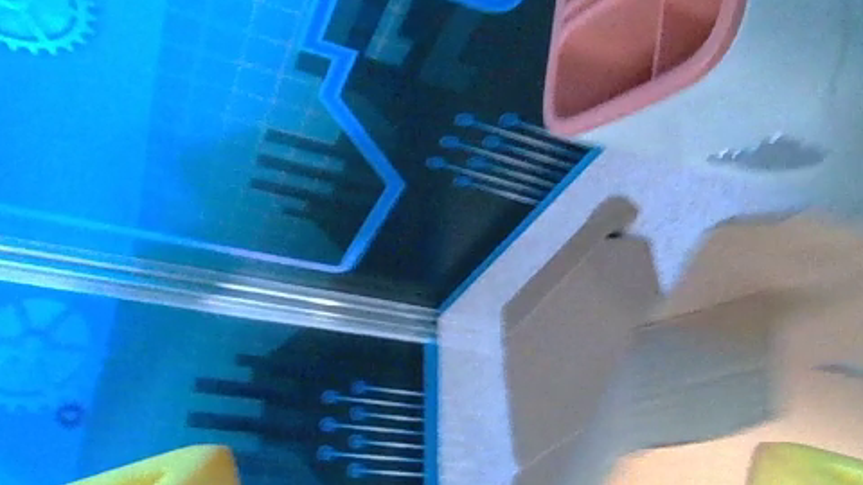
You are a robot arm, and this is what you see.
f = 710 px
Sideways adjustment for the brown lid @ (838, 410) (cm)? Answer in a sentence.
The sideways correction needed to align the end effector with the brown lid @ (838, 410) is 9.4 centimeters right.
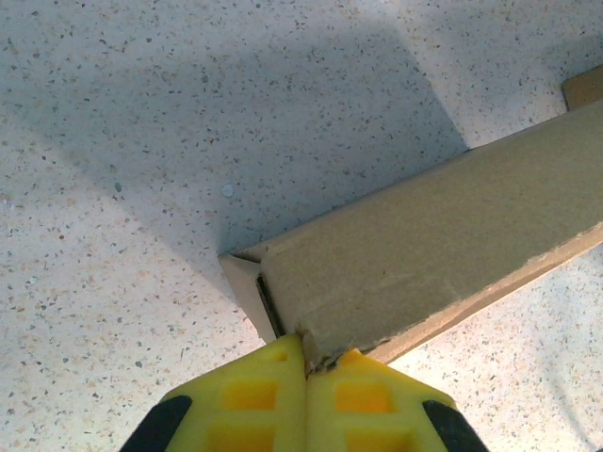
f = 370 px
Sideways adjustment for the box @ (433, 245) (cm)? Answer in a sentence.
The sideways correction needed to align the end effector with the box @ (433, 245) is 3.7 centimeters right.
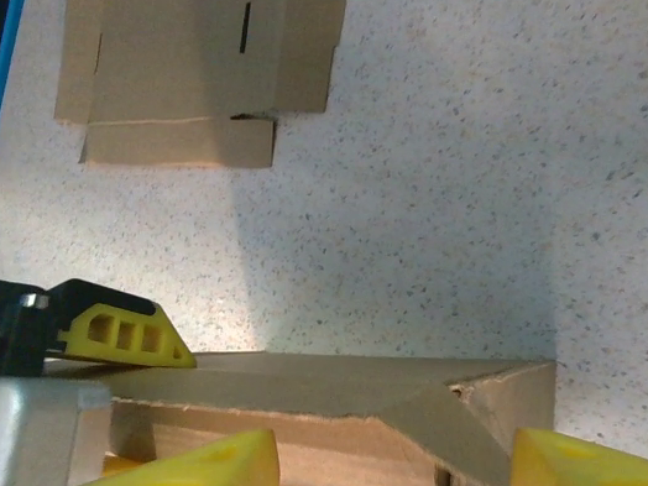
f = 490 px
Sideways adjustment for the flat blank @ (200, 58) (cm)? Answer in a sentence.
The sideways correction needed to align the end effector with the flat blank @ (200, 58) is 15.5 centimeters left.
